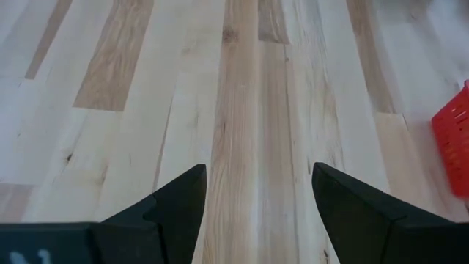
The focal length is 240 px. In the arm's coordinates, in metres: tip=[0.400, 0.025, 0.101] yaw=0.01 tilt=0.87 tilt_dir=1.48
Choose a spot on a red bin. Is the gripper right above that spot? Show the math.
Red bin: pixel (450, 121)
Where the gripper would land: (234, 216)
Error right in the image ~ 0.221 m
Error up in the image ~ 0.094 m
Image right, in the arm's axes = (cos(yaw), sin(yaw)) = (cos(0.01), sin(0.01)) = (1.000, 0.010)
Image up, in the arm's axes = (-sin(yaw), cos(yaw)) = (-0.010, 1.000)
Move = error right * image right + error up * image up = 0.221 * (1.000, 0.010) + 0.094 * (-0.010, 1.000) = (0.220, 0.096) m
Target = tip + move = (0.400, 0.025) + (0.220, 0.096) = (0.620, 0.121) m
Distance to move = sqrt(0.220**2 + 0.096**2) = 0.240 m
Lined up (within 0.02 m)? 0.240 >= 0.02, so no
